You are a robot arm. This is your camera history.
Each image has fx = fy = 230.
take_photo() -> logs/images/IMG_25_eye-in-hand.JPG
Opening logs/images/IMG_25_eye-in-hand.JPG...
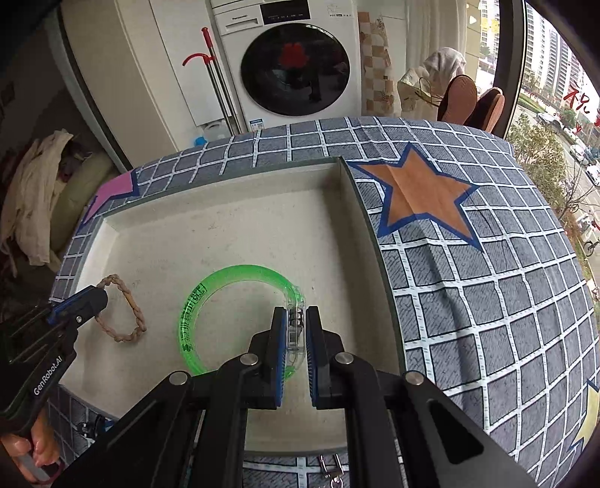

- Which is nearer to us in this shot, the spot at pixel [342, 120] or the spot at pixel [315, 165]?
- the spot at pixel [315, 165]
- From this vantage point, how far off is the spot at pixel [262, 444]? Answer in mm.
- 109 mm
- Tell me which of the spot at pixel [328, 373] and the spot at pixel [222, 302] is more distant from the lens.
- the spot at pixel [222, 302]
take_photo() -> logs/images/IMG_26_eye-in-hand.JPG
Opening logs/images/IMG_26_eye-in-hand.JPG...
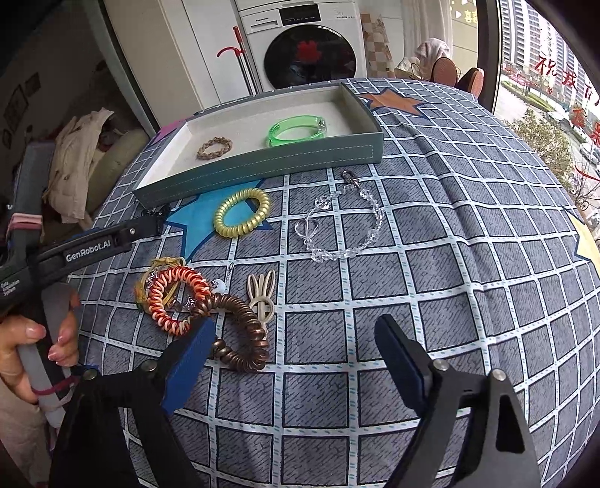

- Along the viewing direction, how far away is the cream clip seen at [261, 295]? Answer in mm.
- 154 mm
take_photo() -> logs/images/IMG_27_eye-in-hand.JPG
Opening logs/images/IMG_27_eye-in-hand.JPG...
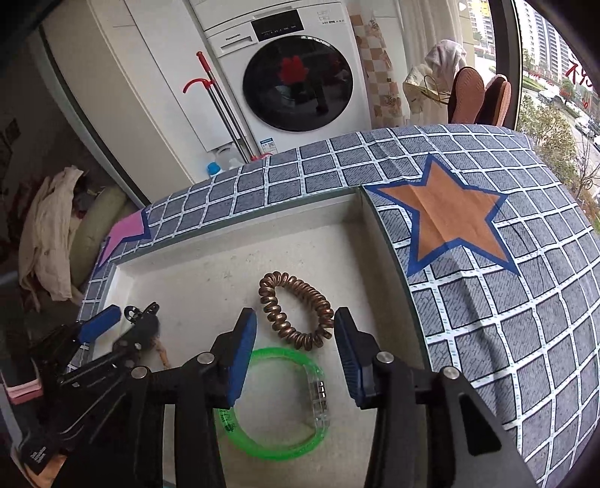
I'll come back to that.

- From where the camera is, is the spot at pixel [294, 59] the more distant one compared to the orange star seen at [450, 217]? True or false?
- true
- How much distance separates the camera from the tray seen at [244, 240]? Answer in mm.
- 206 mm
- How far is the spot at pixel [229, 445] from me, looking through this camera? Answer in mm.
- 113 mm
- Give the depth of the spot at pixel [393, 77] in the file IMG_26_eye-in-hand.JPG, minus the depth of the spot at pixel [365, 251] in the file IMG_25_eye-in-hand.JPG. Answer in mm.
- 808 mm
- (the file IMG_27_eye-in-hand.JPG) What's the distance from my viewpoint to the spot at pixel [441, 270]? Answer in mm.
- 144 mm
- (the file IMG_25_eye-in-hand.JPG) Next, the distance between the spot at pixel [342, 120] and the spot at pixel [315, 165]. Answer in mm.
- 155 mm
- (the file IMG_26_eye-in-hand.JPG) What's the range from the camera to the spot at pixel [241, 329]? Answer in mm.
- 144 mm
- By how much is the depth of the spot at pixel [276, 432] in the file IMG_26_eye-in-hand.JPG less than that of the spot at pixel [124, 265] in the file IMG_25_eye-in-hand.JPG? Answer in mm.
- 98 mm
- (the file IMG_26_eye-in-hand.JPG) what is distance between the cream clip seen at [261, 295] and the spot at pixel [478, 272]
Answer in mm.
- 160 mm
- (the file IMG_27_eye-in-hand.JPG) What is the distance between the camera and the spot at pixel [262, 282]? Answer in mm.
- 163 mm
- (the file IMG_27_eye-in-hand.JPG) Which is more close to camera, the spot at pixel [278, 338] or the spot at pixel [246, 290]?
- the spot at pixel [278, 338]
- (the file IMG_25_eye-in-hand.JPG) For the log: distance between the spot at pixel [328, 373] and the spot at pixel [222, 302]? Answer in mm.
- 115 mm
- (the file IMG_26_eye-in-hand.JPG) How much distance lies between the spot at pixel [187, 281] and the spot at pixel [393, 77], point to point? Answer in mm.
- 1499 mm
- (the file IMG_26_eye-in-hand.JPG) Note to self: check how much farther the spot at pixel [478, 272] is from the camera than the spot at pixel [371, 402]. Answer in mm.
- 24 mm
